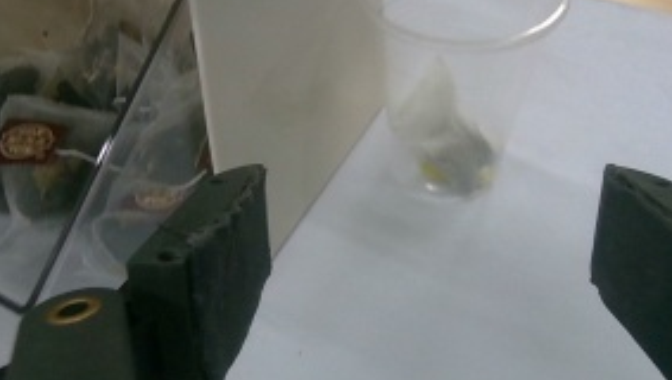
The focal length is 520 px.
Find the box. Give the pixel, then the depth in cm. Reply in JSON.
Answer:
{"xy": [24, 112], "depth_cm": 18.2}

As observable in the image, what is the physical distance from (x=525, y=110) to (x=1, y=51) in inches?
9.01

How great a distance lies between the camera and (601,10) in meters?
0.293

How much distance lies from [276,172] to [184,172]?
0.038m

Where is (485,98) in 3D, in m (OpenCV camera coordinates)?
(0.064, -0.039, 0.213)

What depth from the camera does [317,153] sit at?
218 mm

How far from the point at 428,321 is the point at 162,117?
119 millimetres

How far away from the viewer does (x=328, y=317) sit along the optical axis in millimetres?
202

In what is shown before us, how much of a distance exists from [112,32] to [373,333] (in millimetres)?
146

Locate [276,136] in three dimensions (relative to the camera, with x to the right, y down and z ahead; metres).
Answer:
(-0.021, -0.019, 0.185)

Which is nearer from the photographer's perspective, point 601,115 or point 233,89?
point 233,89

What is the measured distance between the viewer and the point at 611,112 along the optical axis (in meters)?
0.246

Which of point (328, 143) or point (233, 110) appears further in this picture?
point (328, 143)

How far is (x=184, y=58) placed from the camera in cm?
14.1

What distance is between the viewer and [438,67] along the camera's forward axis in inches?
7.53

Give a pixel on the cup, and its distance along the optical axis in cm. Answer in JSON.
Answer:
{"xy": [466, 55], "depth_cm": 19.5}

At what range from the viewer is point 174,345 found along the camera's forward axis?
0.237ft

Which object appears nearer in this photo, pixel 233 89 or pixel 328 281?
pixel 233 89

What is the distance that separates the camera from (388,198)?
23.0cm
